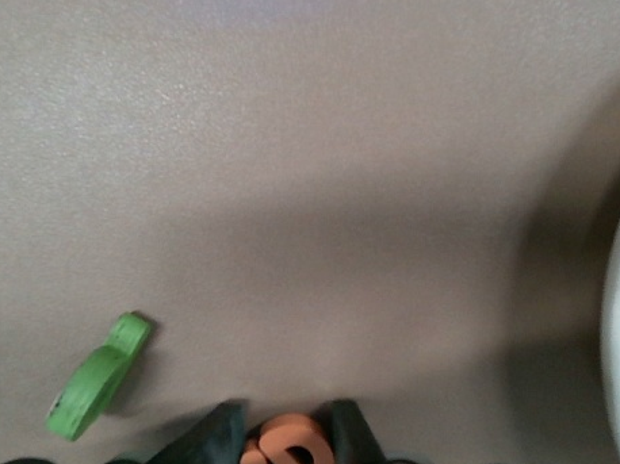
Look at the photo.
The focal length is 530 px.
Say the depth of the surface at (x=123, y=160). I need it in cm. 14.4 cm
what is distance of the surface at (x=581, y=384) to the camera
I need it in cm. 15.2 cm
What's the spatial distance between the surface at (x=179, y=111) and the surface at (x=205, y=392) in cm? 8.0 cm
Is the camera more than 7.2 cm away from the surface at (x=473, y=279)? yep
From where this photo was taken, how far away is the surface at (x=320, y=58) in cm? 14.2 cm
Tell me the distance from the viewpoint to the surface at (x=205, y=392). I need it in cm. 15.1 cm
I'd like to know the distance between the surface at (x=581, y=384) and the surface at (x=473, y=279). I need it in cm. 4.6 cm
